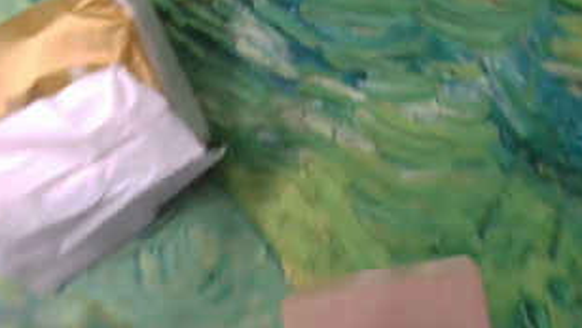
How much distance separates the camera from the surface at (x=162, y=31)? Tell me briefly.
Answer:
47.0 centimeters.
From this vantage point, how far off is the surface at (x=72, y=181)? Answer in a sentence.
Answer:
That's 43.9 centimeters.
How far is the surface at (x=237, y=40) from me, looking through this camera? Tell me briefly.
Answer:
Roughly 47.6 centimeters from the viewpoint.
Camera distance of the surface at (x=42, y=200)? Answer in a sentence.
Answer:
I'd say 44.3 centimeters.
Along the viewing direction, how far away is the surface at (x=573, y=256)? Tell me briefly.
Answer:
Somewhere near 45.7 centimeters.
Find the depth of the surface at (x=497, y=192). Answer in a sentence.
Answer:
That's 46.0 centimeters.
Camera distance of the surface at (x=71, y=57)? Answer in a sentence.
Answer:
I'd say 43.2 centimeters.
